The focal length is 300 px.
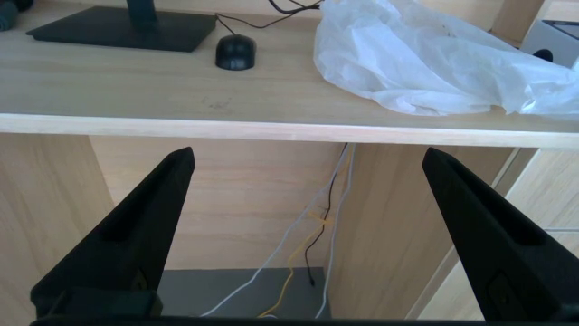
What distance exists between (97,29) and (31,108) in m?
0.254

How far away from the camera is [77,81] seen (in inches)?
12.55

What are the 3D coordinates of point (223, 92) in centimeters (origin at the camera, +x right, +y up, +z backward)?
(-7.1, 8.2, -32.1)

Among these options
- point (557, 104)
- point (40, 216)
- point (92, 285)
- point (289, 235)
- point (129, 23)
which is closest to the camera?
point (92, 285)

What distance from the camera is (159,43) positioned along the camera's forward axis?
1.402 ft

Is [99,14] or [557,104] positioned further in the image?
[99,14]

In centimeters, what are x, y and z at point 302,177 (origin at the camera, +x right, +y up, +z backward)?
(4.3, -2.7, -93.0)

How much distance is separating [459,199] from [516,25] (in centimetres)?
76.8

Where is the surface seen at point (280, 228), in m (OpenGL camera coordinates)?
(-0.029, -0.219, -1.081)

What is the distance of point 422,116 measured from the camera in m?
0.304

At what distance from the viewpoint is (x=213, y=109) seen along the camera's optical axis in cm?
28.8

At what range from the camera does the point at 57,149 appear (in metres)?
0.675

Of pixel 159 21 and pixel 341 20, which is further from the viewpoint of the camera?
pixel 159 21

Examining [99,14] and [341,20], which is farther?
[99,14]

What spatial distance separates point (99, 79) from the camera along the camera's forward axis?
1.070 ft

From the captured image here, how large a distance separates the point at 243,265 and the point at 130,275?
121.2 cm

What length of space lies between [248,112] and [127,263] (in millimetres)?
225

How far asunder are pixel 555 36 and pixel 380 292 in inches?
22.31

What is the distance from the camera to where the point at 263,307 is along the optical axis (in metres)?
1.099

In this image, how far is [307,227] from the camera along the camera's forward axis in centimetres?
104.6

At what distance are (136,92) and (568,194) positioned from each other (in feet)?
1.751

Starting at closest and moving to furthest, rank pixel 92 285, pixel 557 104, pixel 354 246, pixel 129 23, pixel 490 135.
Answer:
pixel 92 285 < pixel 557 104 < pixel 490 135 < pixel 129 23 < pixel 354 246

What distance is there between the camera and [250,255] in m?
1.177
